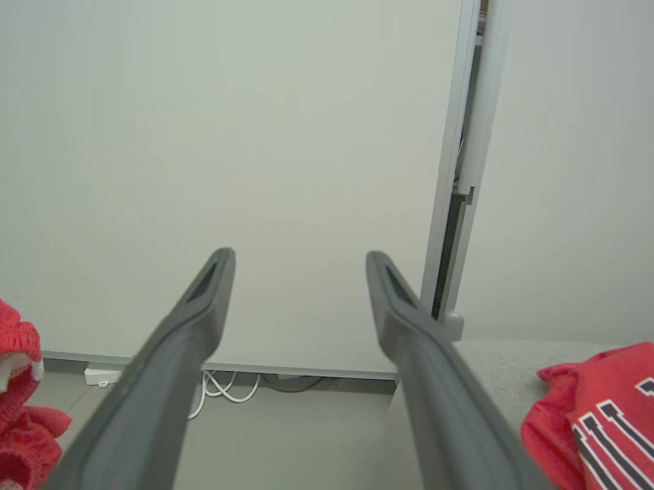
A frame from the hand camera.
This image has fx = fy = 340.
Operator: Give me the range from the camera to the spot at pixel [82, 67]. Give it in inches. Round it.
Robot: Seen from the camera, the spot at pixel [82, 67] lies at a depth of 21 inches.
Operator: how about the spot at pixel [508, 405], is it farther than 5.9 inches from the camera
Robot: yes
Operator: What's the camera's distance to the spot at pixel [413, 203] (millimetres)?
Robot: The camera is separated from the spot at pixel [413, 203] by 639 millimetres.
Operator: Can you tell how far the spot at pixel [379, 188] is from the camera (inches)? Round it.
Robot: The camera is separated from the spot at pixel [379, 188] by 25 inches.
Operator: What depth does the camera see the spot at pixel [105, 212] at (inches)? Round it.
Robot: Looking through the camera, the spot at pixel [105, 212] is about 25 inches away.
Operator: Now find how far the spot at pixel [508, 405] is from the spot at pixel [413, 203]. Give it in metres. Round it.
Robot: The distance separating the spot at pixel [413, 203] and the spot at pixel [508, 405] is roughly 0.39 metres.
